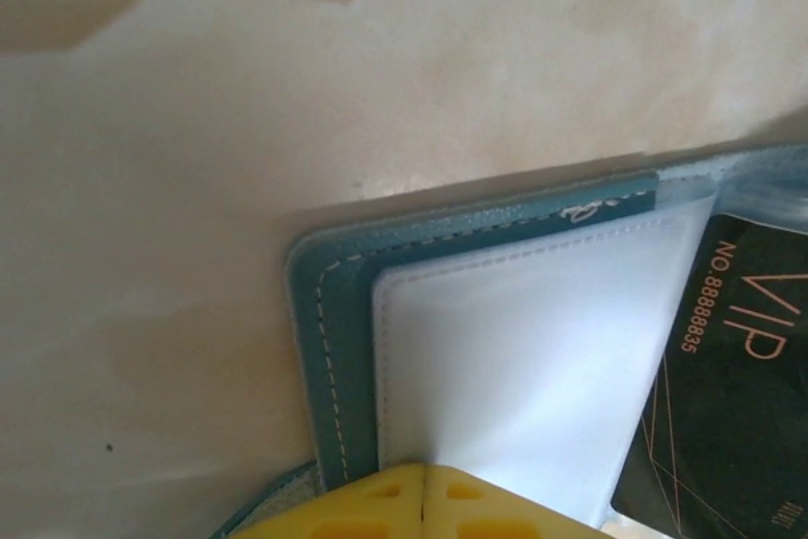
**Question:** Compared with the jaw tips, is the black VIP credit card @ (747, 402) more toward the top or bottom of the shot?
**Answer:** Top.

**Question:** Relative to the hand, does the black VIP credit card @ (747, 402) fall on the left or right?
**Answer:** Right.

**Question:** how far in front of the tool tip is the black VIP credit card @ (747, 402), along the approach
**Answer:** 1.1 cm.

